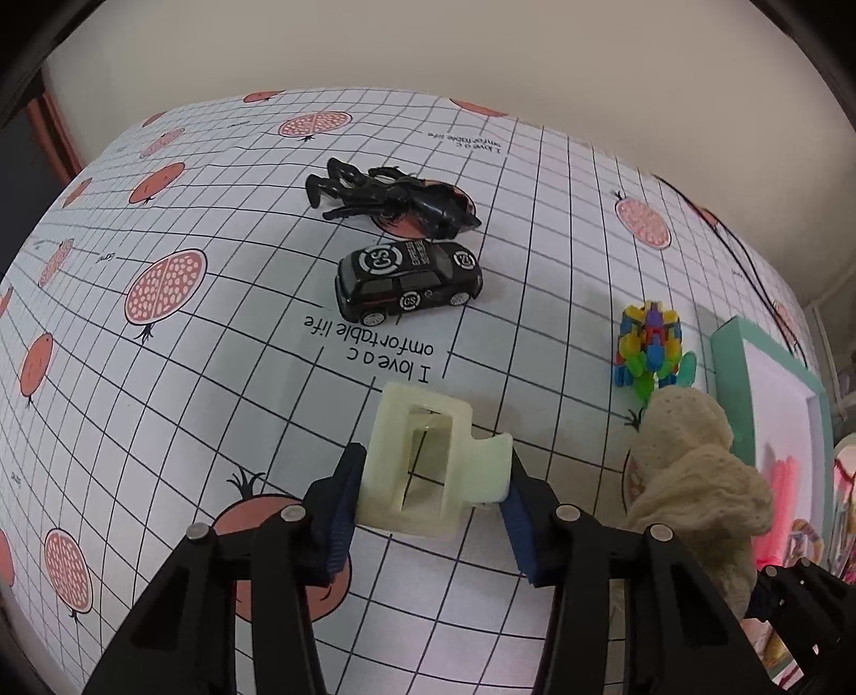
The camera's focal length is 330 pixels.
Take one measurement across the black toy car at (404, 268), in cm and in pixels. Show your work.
Actual size ≈ 3.4 cm
Edge pixels: (398, 241), (415, 310)
Apparent size = √((415 - 398)² + (310 - 241)²) = 71 px
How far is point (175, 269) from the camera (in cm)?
16.8
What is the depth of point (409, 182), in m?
0.168
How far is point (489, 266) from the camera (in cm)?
18.2
